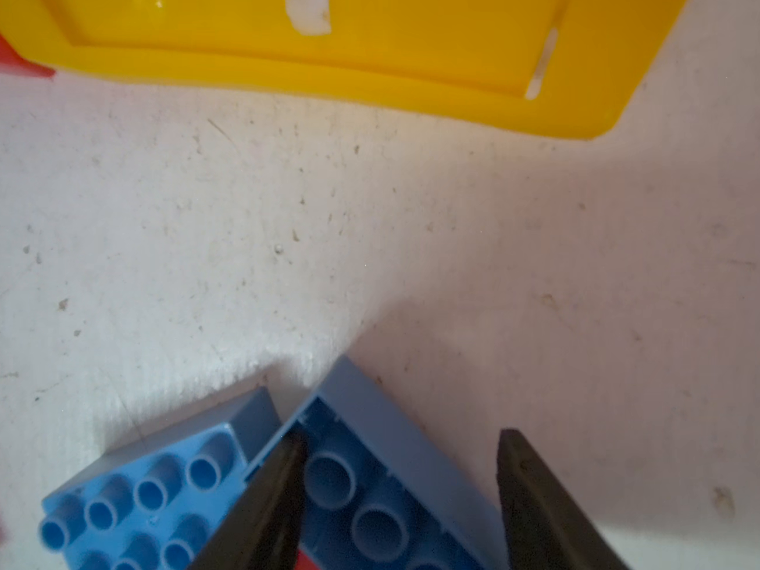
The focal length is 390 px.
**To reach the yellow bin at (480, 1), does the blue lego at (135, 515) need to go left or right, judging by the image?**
right

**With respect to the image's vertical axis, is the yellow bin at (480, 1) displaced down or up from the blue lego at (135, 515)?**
up

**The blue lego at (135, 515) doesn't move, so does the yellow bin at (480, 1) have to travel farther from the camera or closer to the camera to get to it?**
farther

